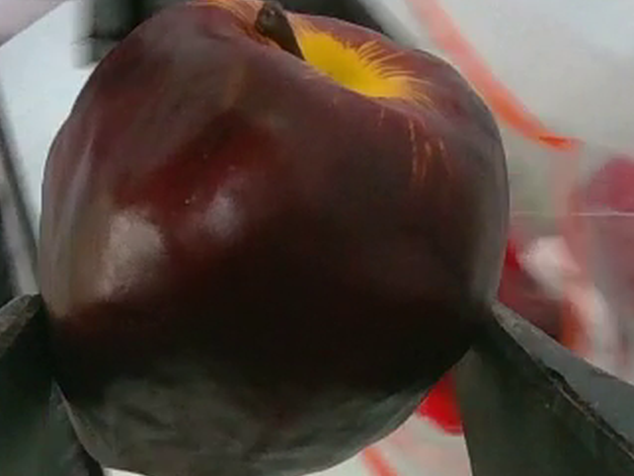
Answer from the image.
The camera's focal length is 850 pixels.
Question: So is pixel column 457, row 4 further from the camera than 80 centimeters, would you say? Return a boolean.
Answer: False

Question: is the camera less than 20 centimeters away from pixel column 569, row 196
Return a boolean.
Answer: False

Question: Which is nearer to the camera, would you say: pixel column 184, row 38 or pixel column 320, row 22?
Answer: pixel column 184, row 38

